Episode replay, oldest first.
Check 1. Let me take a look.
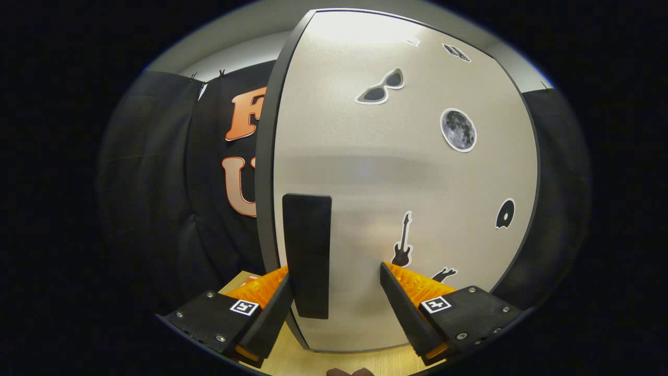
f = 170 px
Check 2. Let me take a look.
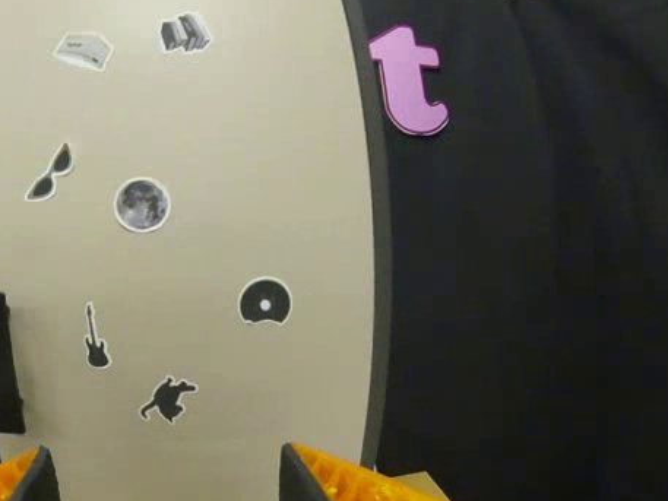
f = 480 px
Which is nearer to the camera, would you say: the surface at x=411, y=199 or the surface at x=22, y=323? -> the surface at x=22, y=323
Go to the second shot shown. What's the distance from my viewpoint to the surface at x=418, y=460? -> 103.4 centimetres
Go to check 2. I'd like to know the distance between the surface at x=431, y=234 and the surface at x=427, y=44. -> 47.8 centimetres
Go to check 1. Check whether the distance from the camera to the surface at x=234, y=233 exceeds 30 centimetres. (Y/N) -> Y
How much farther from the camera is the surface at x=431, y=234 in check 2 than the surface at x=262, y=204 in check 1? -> 86.9 centimetres
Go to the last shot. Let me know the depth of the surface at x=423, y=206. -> 99.1 centimetres
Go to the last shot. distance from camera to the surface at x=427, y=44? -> 98.1 centimetres
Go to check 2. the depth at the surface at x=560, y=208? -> 100.1 centimetres
